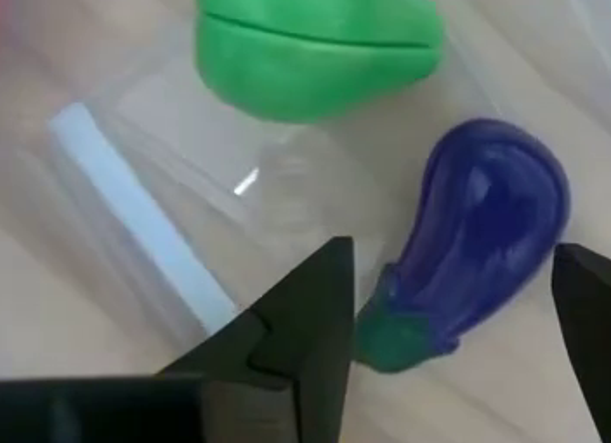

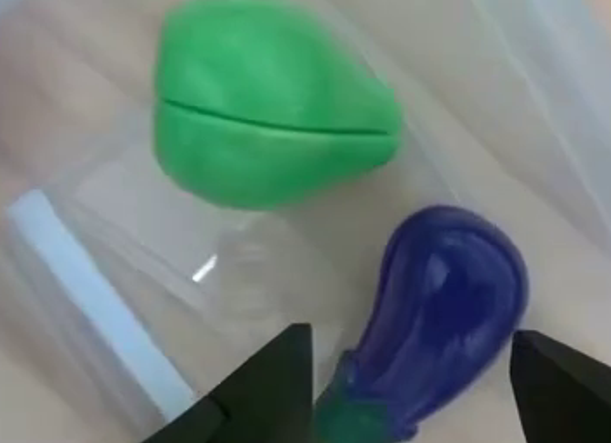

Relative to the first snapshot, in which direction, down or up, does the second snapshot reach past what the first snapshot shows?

Up.

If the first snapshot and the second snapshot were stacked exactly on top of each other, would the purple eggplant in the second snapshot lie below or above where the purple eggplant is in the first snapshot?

Below.

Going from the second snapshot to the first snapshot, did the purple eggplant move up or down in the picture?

Up.

